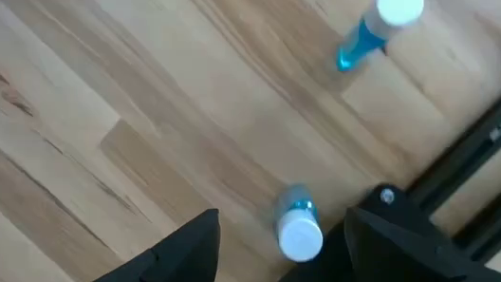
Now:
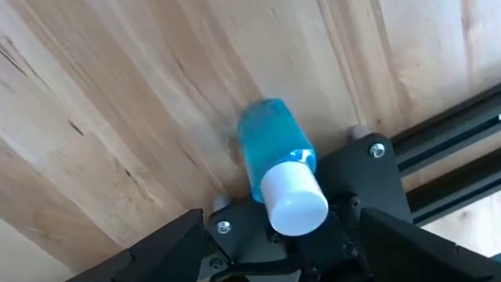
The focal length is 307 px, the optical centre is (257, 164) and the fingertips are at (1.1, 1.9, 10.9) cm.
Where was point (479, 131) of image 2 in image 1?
[482, 155]
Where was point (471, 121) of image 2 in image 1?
[465, 149]
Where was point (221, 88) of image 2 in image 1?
[258, 191]
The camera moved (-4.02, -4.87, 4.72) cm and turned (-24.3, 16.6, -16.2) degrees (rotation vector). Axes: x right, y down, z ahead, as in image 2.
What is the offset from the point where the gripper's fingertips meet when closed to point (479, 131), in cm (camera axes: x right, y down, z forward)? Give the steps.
Same point in image 1: (482, 155)
Lens distortion: small
Corrected for the turn = (482, 155) rotated by (24.3, -16.6, 16.2) degrees = (387, 77)
Disparity in x = 387 - 479 = -92 px
Pixels from centre = 387 - 257 = 130 px
Depth = (focal length * move right - pixels from centre * move ahead) / disparity = (307 * (-4.02) - 130 * 4.72) / (-92) = (-1234.14 - 613.6) / (-92) = -1847.74 / (-92) = 20.1 cm
Right of the camera: about 14.8 cm
Down from the camera: about -2.2 cm
From the fingertips = (right, down, depth) - fingertips = (14.8, -2.2, 20.1) - (1.1, 1.9, 10.9) = (13.7, -4.1, 9.2) cm
Between the fingers? no
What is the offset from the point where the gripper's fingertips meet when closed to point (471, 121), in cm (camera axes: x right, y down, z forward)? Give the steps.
Same point in image 1: (465, 149)
Lens distortion: small
Corrected for the turn = (465, 149) rotated by (24.3, -16.6, 16.2) degrees = (378, 67)
Disparity in x = 378 - 471 = -93 px
Pixels from centre = 378 - 257 = 121 px
Depth = (focal length * move right - pixels from centre * move ahead) / disparity = (307 * (-4.02) - 121 * 4.72) / (-93) = (-1234.14 - 571.12) / (-93) = -1805.26 / (-93) = 19.4 cm
Right of the camera: about 13.7 cm
Down from the camera: about -2.8 cm
From the fingertips = (right, down, depth) - fingertips = (13.7, -2.8, 19.4) - (1.1, 1.9, 10.9) = (12.6, -4.7, 8.5) cm
Between the fingers? no
